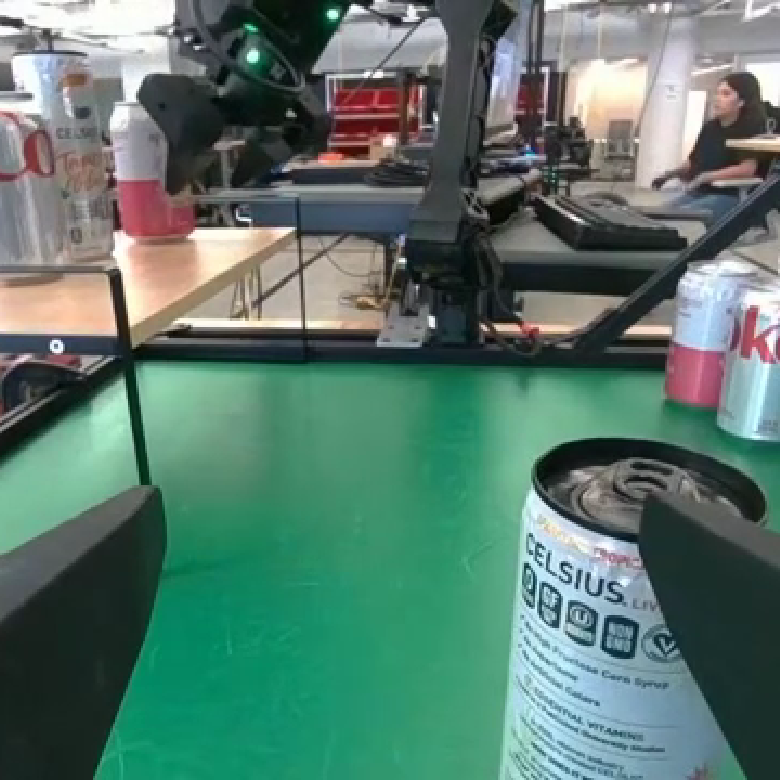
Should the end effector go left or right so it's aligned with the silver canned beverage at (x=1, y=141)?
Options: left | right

left

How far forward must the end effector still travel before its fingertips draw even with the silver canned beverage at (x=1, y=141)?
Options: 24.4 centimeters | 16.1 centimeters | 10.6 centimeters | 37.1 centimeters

37.1 centimeters

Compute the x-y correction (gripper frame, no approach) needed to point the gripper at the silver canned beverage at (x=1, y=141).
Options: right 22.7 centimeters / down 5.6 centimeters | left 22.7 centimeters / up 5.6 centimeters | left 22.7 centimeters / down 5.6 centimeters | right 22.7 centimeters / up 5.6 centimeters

left 22.7 centimeters / up 5.6 centimeters

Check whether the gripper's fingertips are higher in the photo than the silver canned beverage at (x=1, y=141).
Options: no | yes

no

